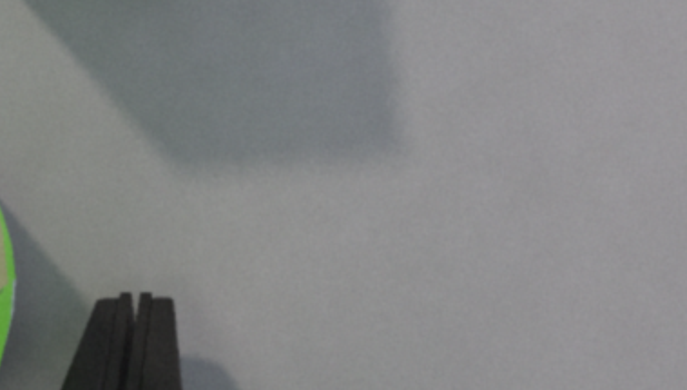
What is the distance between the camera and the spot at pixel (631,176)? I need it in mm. 180 millimetres
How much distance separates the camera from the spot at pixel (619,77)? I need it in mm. 181 millimetres
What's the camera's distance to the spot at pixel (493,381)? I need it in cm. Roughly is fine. 17 centimetres
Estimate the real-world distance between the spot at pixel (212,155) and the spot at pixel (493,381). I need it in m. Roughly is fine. 0.06 metres
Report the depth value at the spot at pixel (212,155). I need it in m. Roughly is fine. 0.16 metres
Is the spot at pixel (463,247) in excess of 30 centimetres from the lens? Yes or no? no
